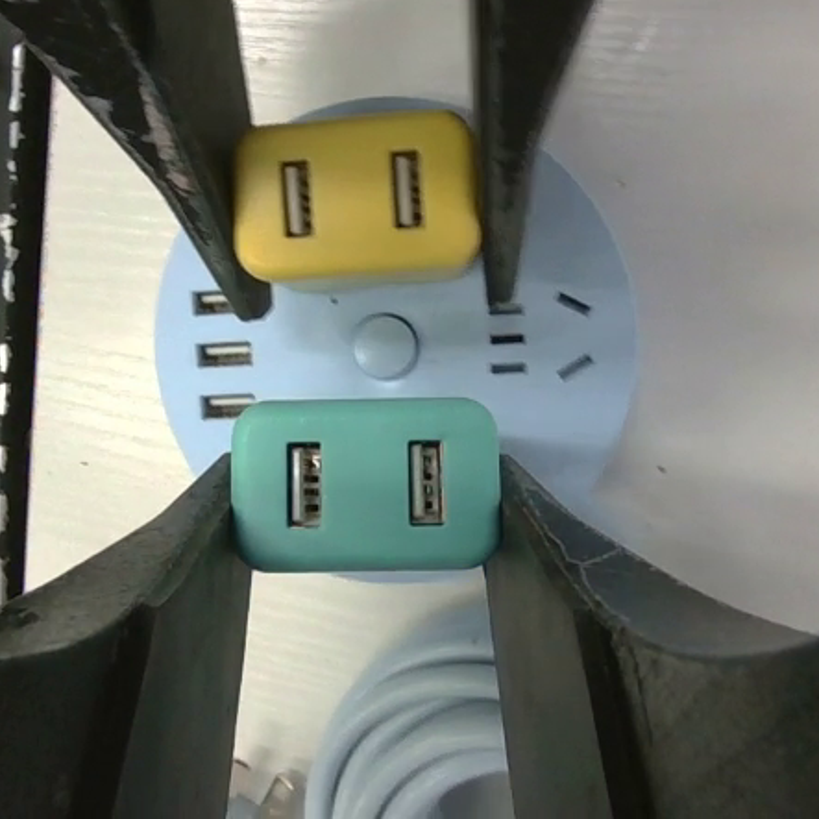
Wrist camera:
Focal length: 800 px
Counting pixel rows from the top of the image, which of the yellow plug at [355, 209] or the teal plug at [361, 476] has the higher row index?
the teal plug
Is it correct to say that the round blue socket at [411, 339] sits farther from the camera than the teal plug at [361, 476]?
yes
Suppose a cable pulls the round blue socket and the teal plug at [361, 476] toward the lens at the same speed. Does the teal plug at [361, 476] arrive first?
yes
